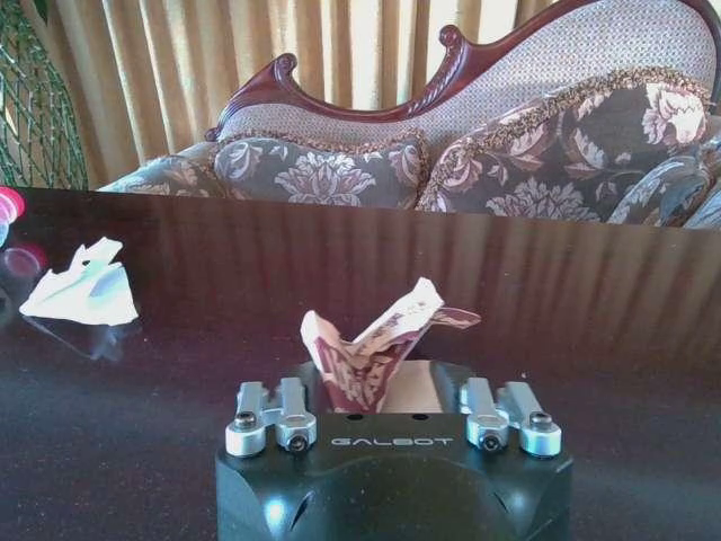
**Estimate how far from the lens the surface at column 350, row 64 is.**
Approximately 200.8 centimeters.

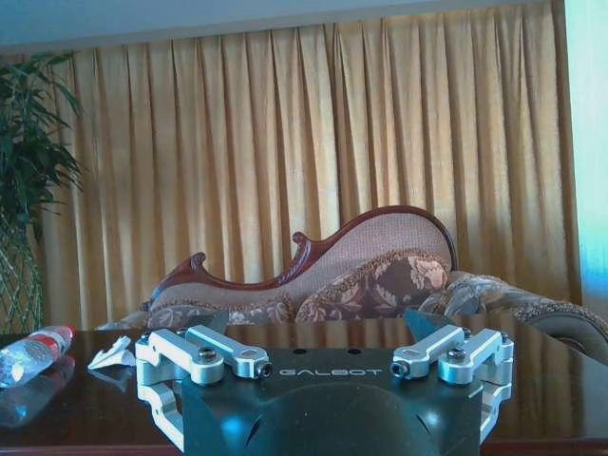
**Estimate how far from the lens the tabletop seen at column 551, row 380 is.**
Approximately 48.3 centimeters.

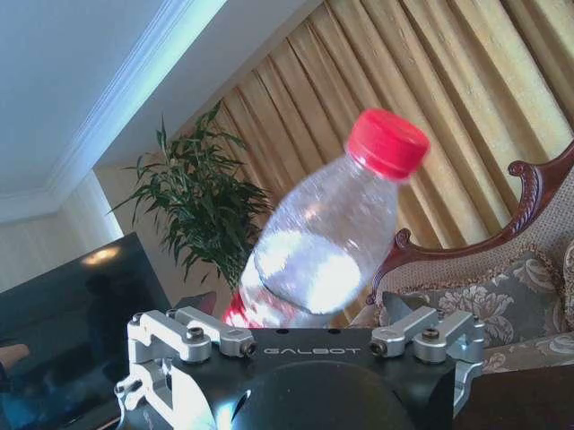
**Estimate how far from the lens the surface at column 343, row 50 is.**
Approximately 223.3 centimeters.

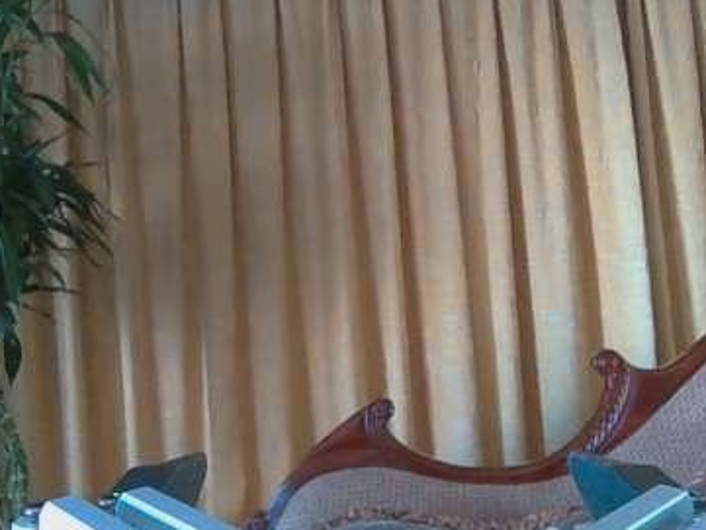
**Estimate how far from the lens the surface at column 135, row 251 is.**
Approximately 253.7 centimeters.

